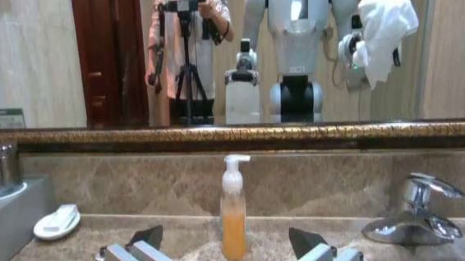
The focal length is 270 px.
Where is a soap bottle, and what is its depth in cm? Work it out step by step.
Location: (232, 200)
Opposite edges: (220, 207), (245, 208)
Apparent size = √((245 − 220)² + (208 − 207)²) = 25 px
Real size ≈ 4.8 cm
Depth = focal length × real size ÷ apparent size = 270 × 4.8 ÷ 25 = 51.8 cm
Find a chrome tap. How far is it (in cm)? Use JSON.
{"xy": [411, 225], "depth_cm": 51.1}
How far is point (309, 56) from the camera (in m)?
1.23
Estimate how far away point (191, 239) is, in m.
0.58
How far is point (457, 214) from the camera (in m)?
0.59
